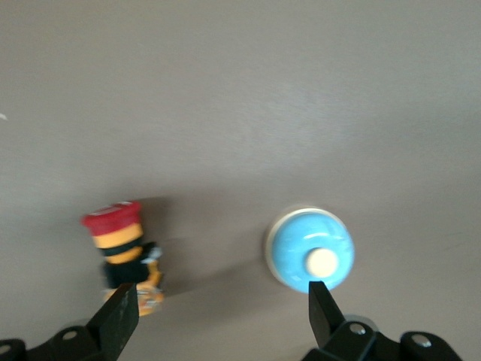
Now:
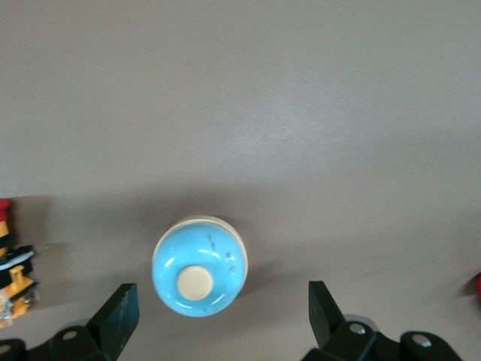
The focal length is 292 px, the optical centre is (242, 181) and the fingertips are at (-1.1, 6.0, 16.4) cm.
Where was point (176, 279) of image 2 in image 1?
[305, 261]
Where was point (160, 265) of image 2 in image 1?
[286, 251]
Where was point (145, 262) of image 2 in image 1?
[255, 251]
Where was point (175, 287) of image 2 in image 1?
[304, 268]
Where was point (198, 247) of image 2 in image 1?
[319, 232]
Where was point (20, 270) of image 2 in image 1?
[156, 264]
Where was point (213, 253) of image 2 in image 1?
[333, 236]
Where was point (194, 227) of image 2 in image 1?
[308, 216]
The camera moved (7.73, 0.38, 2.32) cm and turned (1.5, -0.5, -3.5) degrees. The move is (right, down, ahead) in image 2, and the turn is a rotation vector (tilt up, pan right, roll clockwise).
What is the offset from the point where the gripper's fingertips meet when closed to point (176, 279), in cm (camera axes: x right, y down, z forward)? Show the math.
Same point in image 1: (305, 261)
Lens distortion: small
Corrected for the turn = (305, 261) rotated by (-1.5, 0.5, 3.5) degrees = (303, 273)
Disparity in x = 303 - 176 = 127 px
Pixels from centre = 303 - 242 = 61 px
Depth = (focal length × move right - pixels from centre × move ahead) / disparity = (292 × 7.73 - 61 × 2.32) / 127 = (2257.16 - 141.52) / 127 = 2115.64 / 127 = 16.7 cm
Right of the camera = (x - centre x) × depth / focal length = (176 - 242) × 16.7 / 292 = -3.8 cm
Down from the camera = (y - centre y) × depth / focal length = (279 - 181) × 16.7 / 292 = 5.6 cm
Offset = (right, down, depth) - fingertips = (-3.8, 5.6, 16.7) - (-1.1, 6.0, 16.4) = (-2.7, -0.4, 0.3) cm
Between the fingers? maybe
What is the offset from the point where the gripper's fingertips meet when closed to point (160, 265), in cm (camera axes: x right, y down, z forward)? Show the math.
Same point in image 1: (286, 251)
Lens distortion: small
Corrected for the turn = (286, 251) rotated by (-1.5, 0.5, 3.5) degrees = (284, 262)
Disparity in x = 284 - 160 = 124 px
Pixels from centre = 284 - 242 = 42 px
Depth = (focal length × move right - pixels from centre × move ahead) / disparity = (292 × 7.73 - 42 × 2.32) / 124 = (2257.16 - 97.44) / 124 = 2159.72 / 124 = 17.4 cm
Right of the camera = (x - centre x) × depth / focal length = (160 - 242) × 17.4 / 292 = -4.9 cm
Down from the camera = (y - centre y) × depth / focal length = (265 - 181) × 17.4 / 292 = 5.0 cm
Offset = (right, down, depth) - fingertips = (-4.9, 5.0, 17.4) - (-1.1, 6.0, 16.4) = (-3.8, -1.0, 1.0) cm
Between the fingers? maybe
